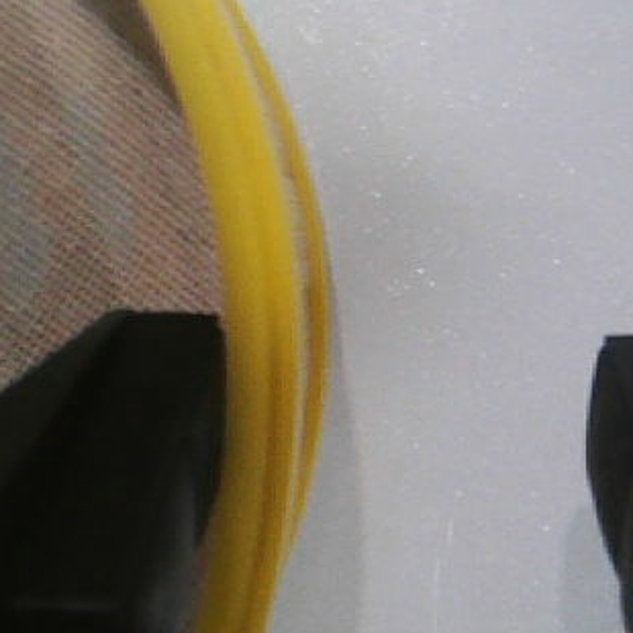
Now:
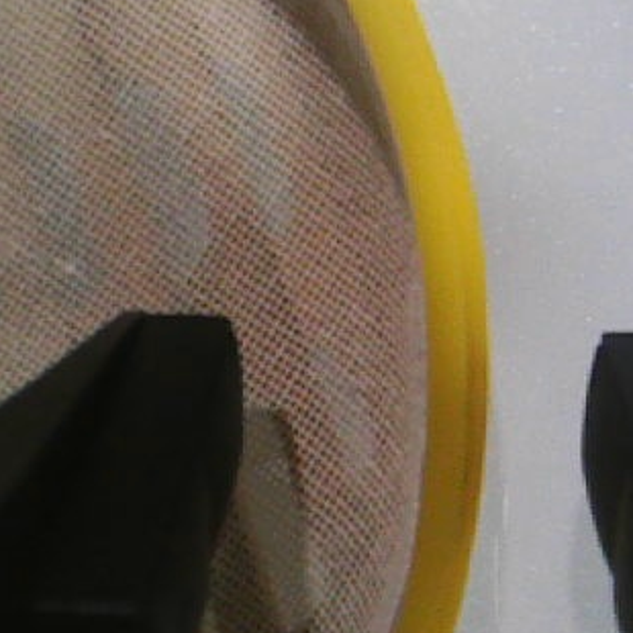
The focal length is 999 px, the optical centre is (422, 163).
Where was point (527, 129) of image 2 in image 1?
[392, 157]
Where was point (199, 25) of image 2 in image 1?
[50, 55]
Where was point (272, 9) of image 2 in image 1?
[124, 40]
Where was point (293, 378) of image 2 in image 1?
hidden
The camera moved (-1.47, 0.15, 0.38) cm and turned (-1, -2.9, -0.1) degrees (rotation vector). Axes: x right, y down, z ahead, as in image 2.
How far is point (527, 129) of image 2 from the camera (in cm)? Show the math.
Match in image 1: (392, 157)
Lens distortion: small
Corrected for the turn = (392, 157) rotated by (1, 2.9, 0.1) degrees = (443, 140)
Shift in x = 443 - 527 = -84 px
Pixels from centre = 443 - 422 = 21 px
Depth = (focal length × move right - pixels from centre × move ahead) / shift = (999 × (-1.47) - 21 × 0.38) / (-84) = (-1468.53 - 7.98) / (-84) = -1476.51 / (-84) = 17.6 cm
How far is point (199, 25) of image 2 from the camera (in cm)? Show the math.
Match in image 1: (50, 55)
Lens distortion: small
Corrected for the turn = (50, 55) rotated by (1, 2.9, 0.1) degrees = (106, 39)
Shift in x = 106 - 199 = -93 px
Pixels from centre = 106 - 422 = -316 px
Depth = (focal length × move right - pixels from centre × move ahead) / shift = (999 × (-1.47) - (-316) × 0.38) / (-93) = (-1468.53 - (-120.08)) / (-93) = -1348.45 / (-93) = 14.5 cm
